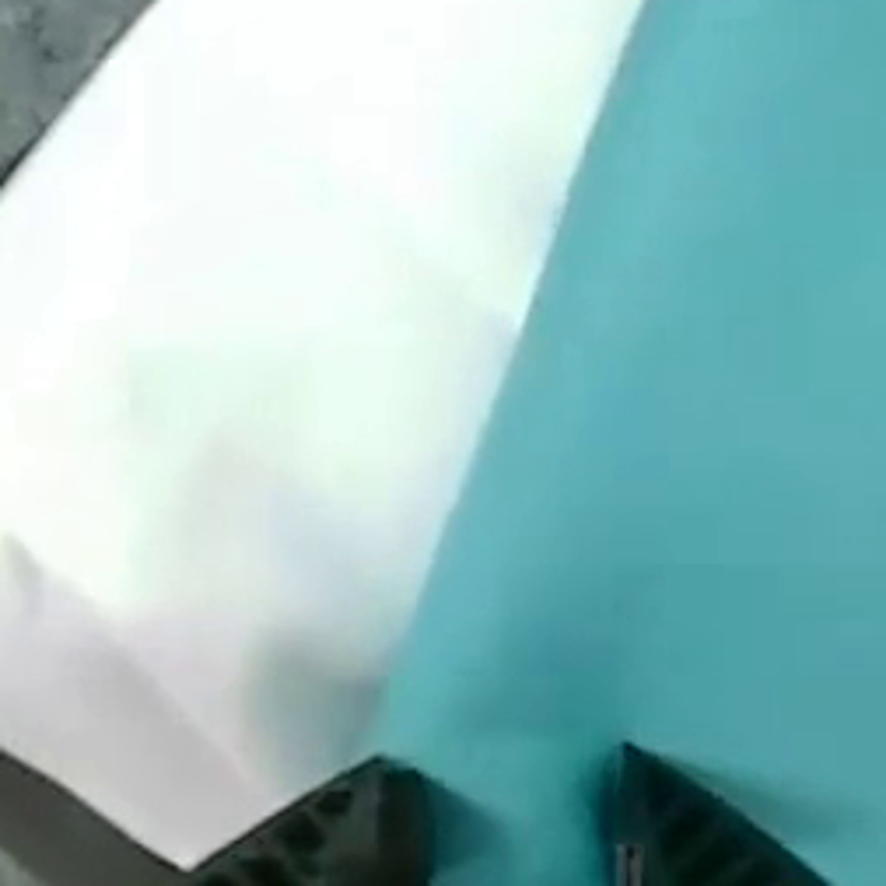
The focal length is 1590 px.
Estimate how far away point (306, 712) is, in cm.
14.1
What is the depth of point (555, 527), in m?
0.136
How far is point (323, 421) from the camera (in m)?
0.135
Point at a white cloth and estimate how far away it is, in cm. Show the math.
Location: (194, 376)
Opposite edges: (33, 157), (512, 344)
Span in pixels = sqrt((512 - 33)^2 + (344 - 157)^2) = 514 px
True span: about 4.1 cm
Depth = focal length * true span / span in pixels = 1590 * 4.1 / 514 = 12.7 cm
